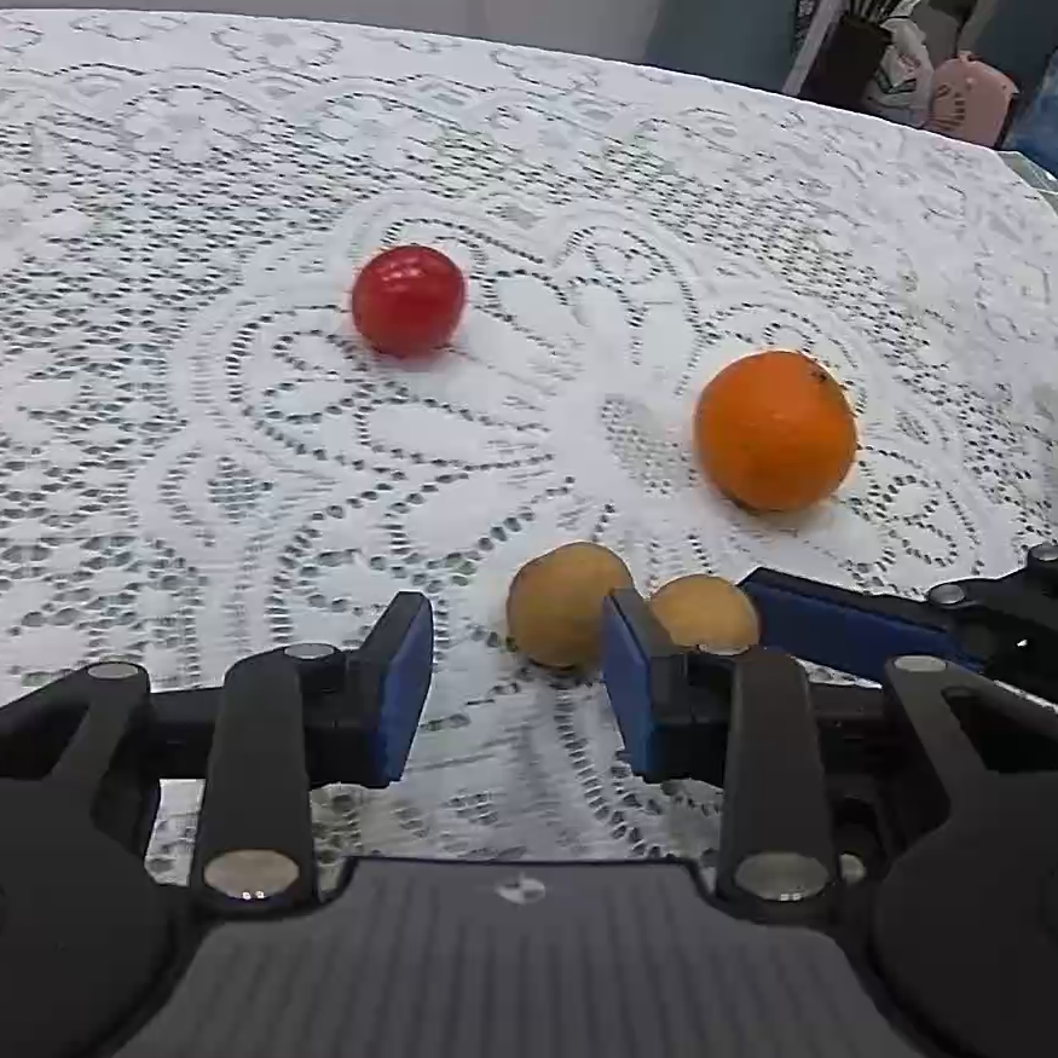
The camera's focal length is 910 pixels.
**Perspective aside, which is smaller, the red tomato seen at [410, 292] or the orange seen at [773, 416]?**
the red tomato

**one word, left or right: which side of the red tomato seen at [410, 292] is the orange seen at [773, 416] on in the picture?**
right

